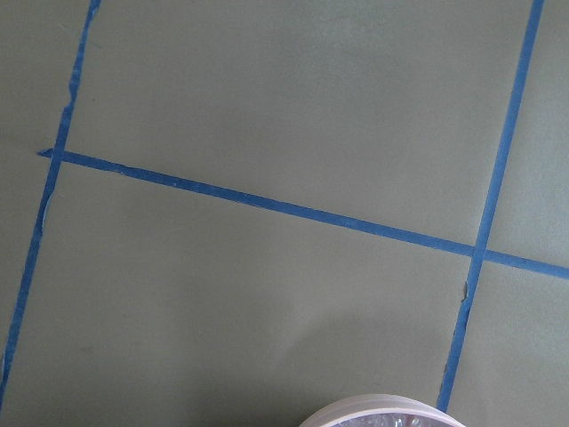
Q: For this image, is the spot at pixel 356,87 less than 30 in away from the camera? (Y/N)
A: Y.
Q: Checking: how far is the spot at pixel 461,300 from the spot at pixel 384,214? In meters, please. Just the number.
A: 0.107
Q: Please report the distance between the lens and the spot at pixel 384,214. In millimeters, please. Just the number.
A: 383
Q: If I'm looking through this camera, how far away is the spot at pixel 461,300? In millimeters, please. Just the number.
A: 383
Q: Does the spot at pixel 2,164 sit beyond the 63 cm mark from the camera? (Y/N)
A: N.
